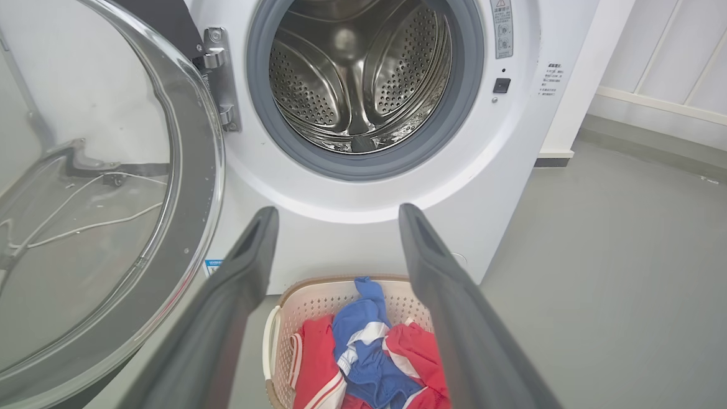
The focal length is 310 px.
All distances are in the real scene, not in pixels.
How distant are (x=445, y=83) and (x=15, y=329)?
0.548 metres

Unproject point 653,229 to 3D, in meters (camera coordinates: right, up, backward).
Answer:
(0.919, -0.079, -0.965)

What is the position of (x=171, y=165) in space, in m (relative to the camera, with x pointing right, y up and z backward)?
(-0.207, 0.042, -0.317)

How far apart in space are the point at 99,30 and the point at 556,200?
122.8 cm

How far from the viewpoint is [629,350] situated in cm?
63.7

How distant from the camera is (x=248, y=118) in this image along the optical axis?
44.4 centimetres

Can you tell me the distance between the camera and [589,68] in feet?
3.466

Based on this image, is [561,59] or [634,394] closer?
[561,59]

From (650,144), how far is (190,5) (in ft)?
6.123

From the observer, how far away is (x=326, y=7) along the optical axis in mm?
673

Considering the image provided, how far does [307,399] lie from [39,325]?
1.194 feet

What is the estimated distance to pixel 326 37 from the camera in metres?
0.716

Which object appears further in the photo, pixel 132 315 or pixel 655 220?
pixel 655 220

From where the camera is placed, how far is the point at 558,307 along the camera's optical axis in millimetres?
716

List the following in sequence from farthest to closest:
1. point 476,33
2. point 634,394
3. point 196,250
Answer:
point 634,394 → point 476,33 → point 196,250

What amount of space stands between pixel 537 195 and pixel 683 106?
0.961 meters

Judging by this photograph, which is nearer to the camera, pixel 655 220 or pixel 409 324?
pixel 409 324

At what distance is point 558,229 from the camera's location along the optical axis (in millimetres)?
949

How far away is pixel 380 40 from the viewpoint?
2.467ft

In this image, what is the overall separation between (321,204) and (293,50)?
0.422 metres

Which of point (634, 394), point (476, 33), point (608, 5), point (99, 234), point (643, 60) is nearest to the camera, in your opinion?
point (99, 234)

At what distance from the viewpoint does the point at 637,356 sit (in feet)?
2.050

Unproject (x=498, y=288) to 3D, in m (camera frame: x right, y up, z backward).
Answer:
(0.324, -0.203, -0.752)
